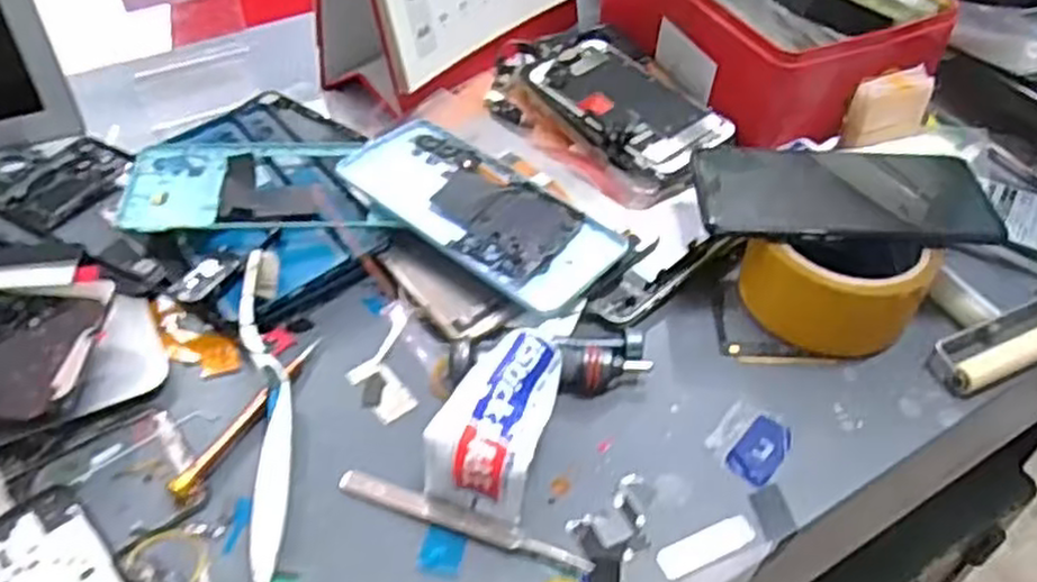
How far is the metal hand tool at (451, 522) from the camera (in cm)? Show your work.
Edge pixels: (340, 478), (594, 568)
Physical span across the line of sight: about 11.9 cm
Span in the image = sqrt((594 - 340)^2 + (568 - 478)^2) = 269 px
Focal length: about 820 px
Distance from the camera = focal length * physical span / span in the image = 820 * 11.9 / 269 = 36.3 cm
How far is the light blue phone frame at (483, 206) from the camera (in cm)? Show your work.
Edge pixels: (362, 145), (594, 283)
Physical span across the line of sight: about 15.4 cm
Span in the image = sqrt((594 - 362)^2 + (283 - 145)^2) = 270 px
Distance from the camera = focal length * physical span / span in the image = 820 * 15.4 / 270 = 46.8 cm
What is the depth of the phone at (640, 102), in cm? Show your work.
Edge pixels: (530, 64), (688, 167)
Physical span across the line of sight: about 12.3 cm
Span in the image = sqrt((688 - 530)^2 + (167 - 64)^2) = 189 px
Distance from the camera = focal length * physical span / span in the image = 820 * 12.3 / 189 = 53.4 cm
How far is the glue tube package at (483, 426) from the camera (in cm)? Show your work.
Edge pixels: (520, 328), (465, 508)
Physical span across the line of sight: about 8.6 cm
Span in the image = sqrt((520 - 465)^2 + (508 - 328)^2) = 188 px
Distance from the camera = focal length * physical span / span in the image = 820 * 8.6 / 188 = 37.5 cm
